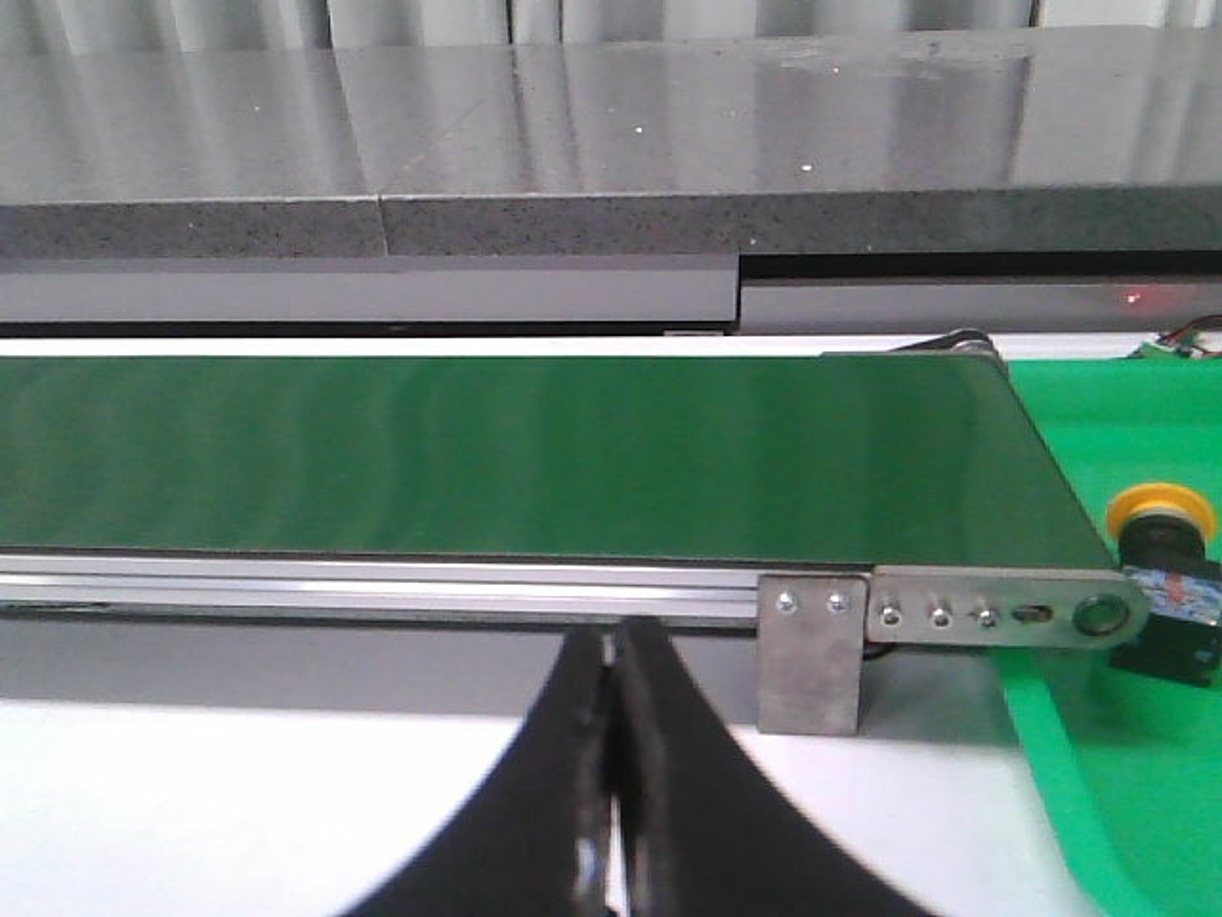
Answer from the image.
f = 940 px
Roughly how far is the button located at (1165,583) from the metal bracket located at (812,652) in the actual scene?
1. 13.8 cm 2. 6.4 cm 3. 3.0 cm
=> 1
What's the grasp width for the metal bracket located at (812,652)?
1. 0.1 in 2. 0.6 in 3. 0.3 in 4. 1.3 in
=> 4
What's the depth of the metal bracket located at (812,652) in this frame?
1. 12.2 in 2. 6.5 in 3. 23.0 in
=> 1
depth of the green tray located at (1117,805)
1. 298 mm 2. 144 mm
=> 1
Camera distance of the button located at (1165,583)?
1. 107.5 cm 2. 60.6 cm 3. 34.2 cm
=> 3
